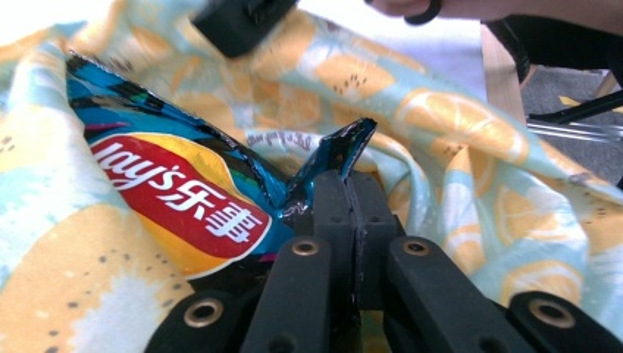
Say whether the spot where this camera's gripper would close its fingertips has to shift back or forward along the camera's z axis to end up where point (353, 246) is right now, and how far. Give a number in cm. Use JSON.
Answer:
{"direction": "back", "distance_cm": 3.1}

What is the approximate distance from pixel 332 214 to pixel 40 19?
0.374m

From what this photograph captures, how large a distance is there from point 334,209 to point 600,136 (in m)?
1.453

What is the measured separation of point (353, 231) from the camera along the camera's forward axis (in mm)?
81

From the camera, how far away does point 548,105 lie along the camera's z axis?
3.930 feet

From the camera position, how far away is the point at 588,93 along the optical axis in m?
1.242

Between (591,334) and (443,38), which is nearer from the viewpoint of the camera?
(591,334)

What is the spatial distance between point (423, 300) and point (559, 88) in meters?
1.588

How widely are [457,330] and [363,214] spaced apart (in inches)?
1.54

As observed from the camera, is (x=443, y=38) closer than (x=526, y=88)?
Yes

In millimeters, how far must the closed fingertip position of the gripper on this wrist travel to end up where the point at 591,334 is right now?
73

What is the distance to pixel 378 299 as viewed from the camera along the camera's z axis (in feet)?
0.272

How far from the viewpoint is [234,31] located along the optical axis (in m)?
0.121

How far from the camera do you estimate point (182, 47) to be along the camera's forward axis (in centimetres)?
15.5

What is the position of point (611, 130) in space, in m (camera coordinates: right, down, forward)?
(1.067, -0.162, 1.117)

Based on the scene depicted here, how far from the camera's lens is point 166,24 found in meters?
0.151

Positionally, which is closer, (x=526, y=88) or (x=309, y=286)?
(x=309, y=286)

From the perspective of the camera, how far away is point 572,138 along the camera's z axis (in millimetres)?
1123

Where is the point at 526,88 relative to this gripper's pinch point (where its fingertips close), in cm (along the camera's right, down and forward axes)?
(85.1, -35.2, 114.2)

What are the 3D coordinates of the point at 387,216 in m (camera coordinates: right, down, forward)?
(0.020, 0.011, 0.083)

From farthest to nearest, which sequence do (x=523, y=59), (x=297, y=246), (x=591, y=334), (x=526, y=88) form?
(x=526, y=88) > (x=523, y=59) > (x=297, y=246) > (x=591, y=334)

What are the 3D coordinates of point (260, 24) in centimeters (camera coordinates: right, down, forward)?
(-1.9, -6.0, 12.5)

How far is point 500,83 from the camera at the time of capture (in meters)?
0.267

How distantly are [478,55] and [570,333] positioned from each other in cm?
27.3

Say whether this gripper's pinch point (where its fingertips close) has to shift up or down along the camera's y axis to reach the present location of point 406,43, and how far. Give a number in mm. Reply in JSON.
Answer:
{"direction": "up", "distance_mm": 125}

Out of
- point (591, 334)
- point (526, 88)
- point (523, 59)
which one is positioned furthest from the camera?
point (526, 88)
